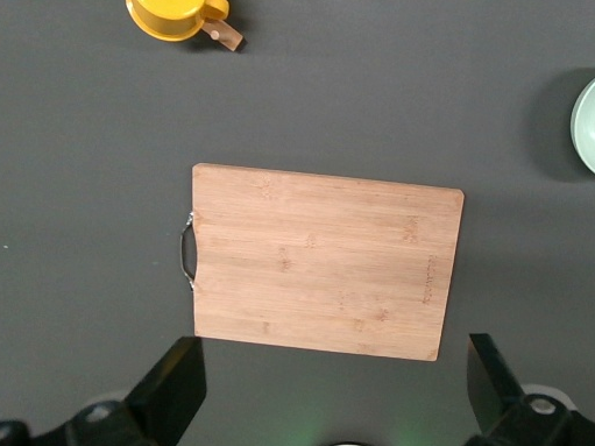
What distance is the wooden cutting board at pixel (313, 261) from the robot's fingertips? approx 42.0 cm
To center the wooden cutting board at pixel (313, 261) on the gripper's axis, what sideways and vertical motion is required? 5.7 cm to the left, 6.1 cm down
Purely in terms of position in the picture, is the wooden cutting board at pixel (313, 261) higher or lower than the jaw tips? higher
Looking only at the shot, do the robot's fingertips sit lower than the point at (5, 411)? no
